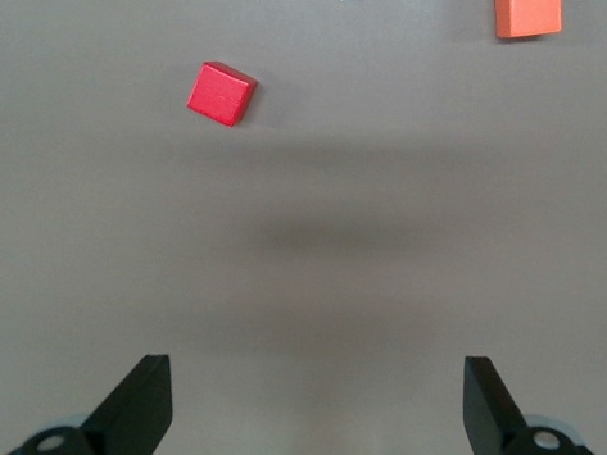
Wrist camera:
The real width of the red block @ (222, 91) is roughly two inches.
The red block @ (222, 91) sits nineteen inches from the camera.
